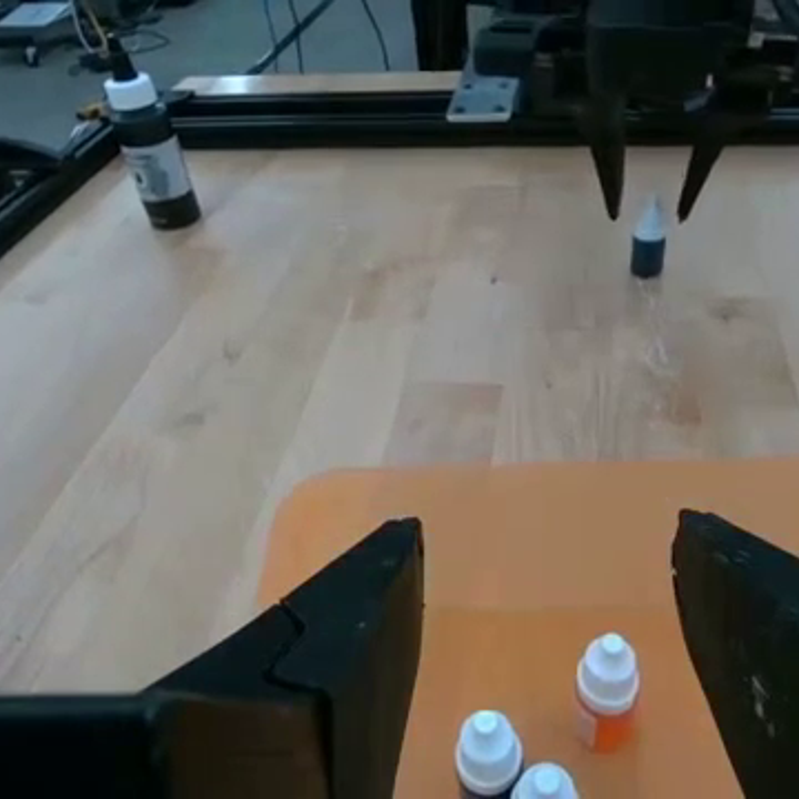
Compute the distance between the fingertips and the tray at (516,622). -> My estimate: 15.8 centimeters.
